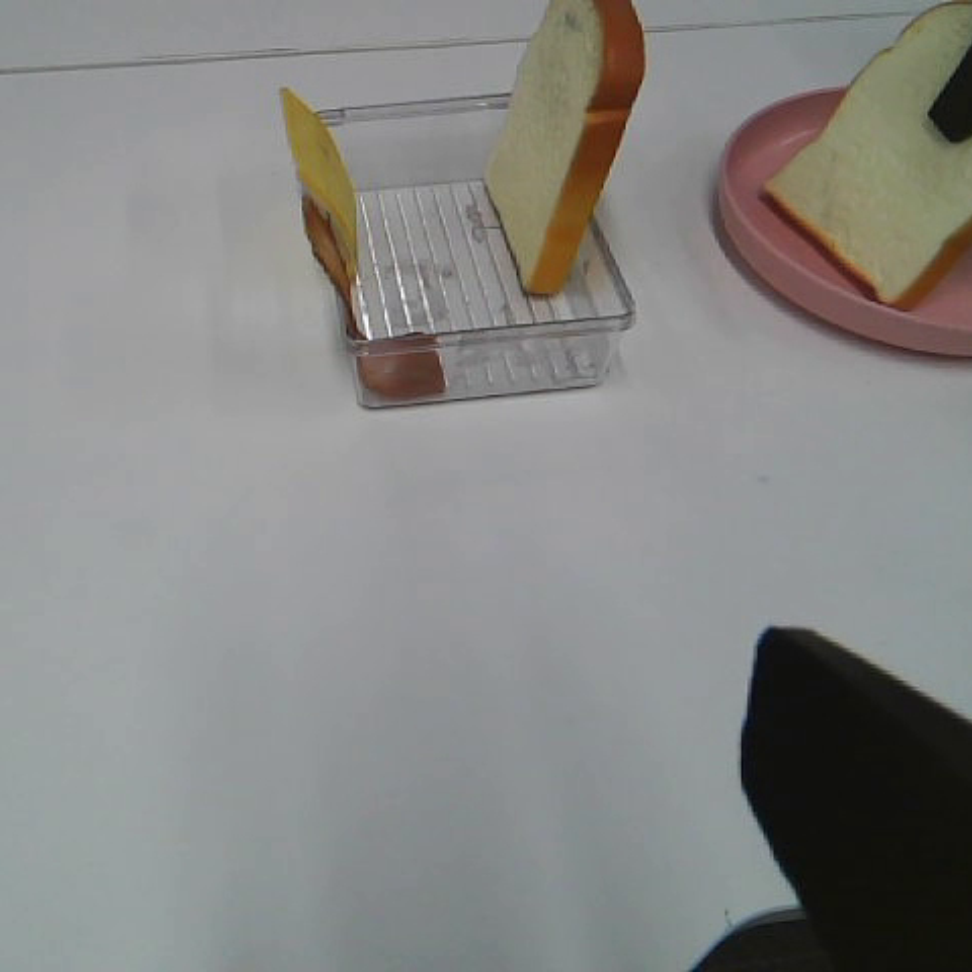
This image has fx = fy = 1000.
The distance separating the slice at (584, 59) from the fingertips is 41.4 centimeters.
